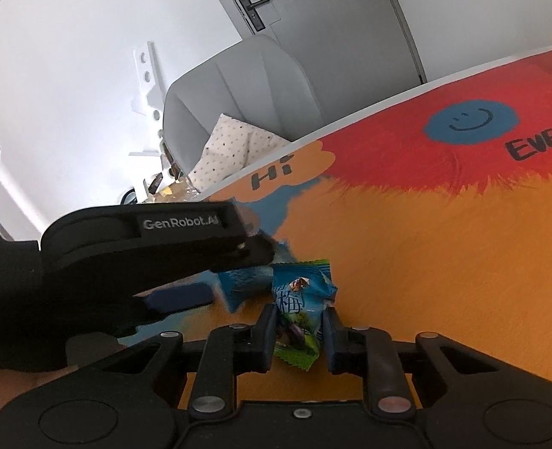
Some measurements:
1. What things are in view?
black gripper, blue-green packet, painted surface, grey chair, spotted cloth
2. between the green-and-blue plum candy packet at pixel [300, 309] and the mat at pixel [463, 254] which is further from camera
The mat sits farther back.
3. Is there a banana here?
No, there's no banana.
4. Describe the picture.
A black gripper is at a small shiny blue and green packet on a colourful painted surface, with a grey chair behind.
